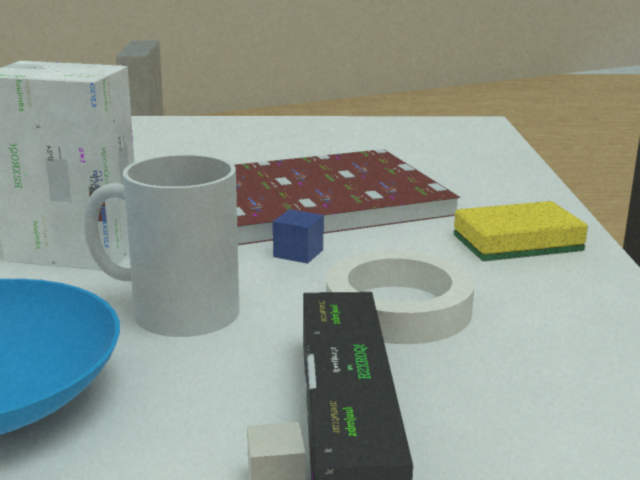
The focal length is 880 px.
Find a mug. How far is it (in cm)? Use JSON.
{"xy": [176, 242], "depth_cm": 57.9}
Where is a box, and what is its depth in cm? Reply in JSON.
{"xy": [351, 392], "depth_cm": 46.8}
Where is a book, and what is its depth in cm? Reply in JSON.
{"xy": [337, 193], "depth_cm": 83.1}
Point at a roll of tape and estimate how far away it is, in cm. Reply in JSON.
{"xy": [414, 275], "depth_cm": 67.7}
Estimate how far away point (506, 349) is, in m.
0.593
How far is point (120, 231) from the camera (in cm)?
71.6
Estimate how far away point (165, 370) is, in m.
0.564
